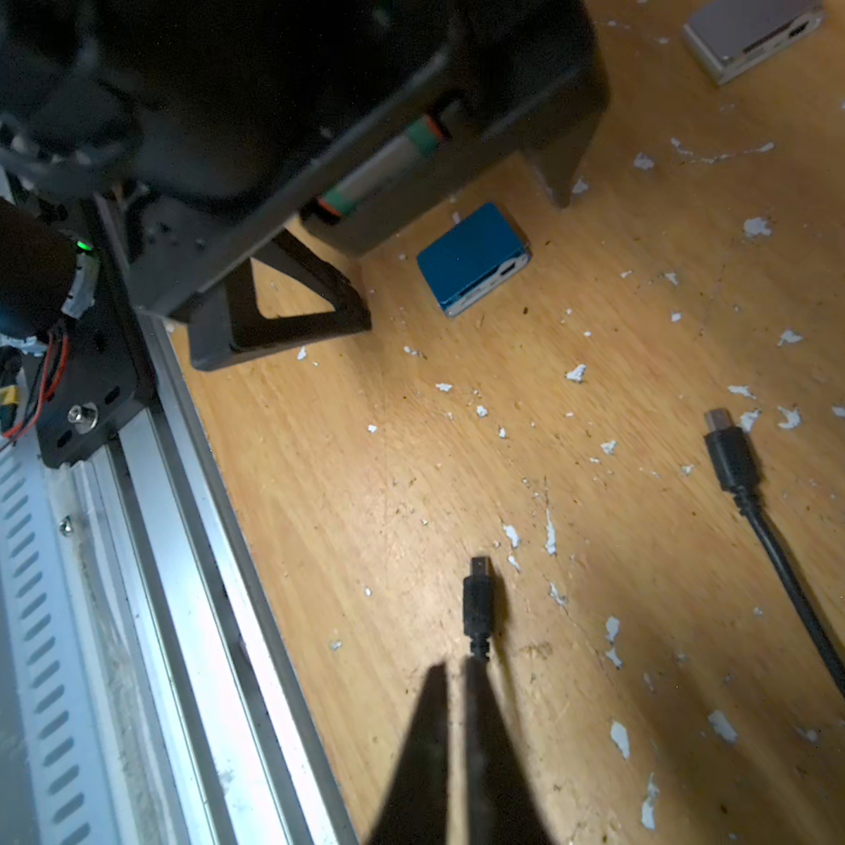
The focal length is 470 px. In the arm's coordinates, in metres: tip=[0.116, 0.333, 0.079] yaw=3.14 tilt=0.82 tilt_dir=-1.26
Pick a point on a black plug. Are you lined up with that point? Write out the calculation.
Black plug: at (479, 588)
Where the gripper would land if it went straight down: (446, 688)
Offset right in the image ≈ -0.010 m, ignoring height (the point only appears right of the landing spot because of the viewpoint)
Offset up in the image ≈ 0.017 m
Image right, in the arm's axes = (cos(yaw), sin(yaw)) = (cos(3.14), sin(3.14)) = (-1.000, 0.002)
Image up, in the arm's axes = (-sin(yaw), cos(yaw)) = (-0.002, -1.000)
Move = offset right * image right + offset up * image up = -0.010 * (-1.000, 0.002) + 0.017 * (-0.002, -1.000) = (0.010, -0.017) m
New position = tip + move = (0.116, 0.333) + (0.010, -0.017) = (0.126, 0.316) m
Distance to move = sqrt(0.010^2 + (-0.017)^2) = 0.01972 m
Lined up (within 0.02 m)? 0.01972 < 0.02, so yes
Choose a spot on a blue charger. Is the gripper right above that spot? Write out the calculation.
Blue charger: at (479, 253)
Where the gripper would land if it went straight down: (446, 688)
Offset right in the image ≈ -0.007 m, ignoring height (the point only appears right of the landing spot because of the viewpoint)
Offset up in the image ≈ 0.141 m
Image right, in the arm's axes = (cos(yaw), sin(yaw)) = (cos(3.14), sin(3.14)) = (-1.000, 0.002)
Image up, in the arm's axes = (-sin(yaw), cos(yaw)) = (-0.002, -1.000)
Move = offset right * image right + offset up * image up = -0.007 * (-1.000, 0.002) + 0.141 * (-0.002, -1.000) = (0.007, -0.141) m
New position = tip + move = (0.116, 0.333) + (0.007, -0.141) = (0.123, 0.192) m
Distance to move = sqrt(0.007^2 + (-0.141)^2) = 0.141 m
Lined up (within 0.02 m)? 0.141 >= 0.02, so no
